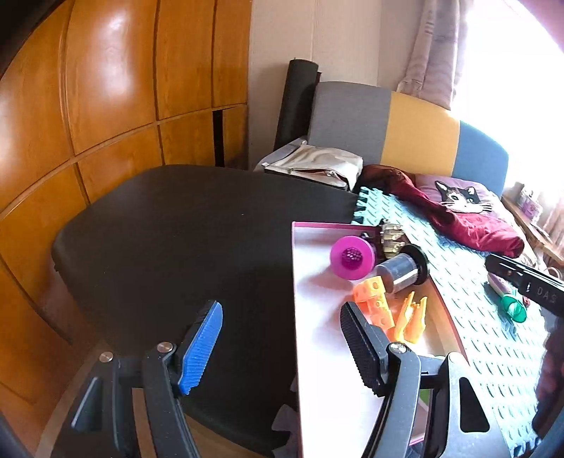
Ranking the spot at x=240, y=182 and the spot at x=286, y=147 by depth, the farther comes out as the spot at x=286, y=147.
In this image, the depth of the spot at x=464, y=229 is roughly 343 mm.
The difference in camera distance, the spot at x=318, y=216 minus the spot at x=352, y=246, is 163 mm.
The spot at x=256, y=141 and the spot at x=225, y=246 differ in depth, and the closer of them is the spot at x=225, y=246.
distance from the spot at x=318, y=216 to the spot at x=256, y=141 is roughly 1201 mm
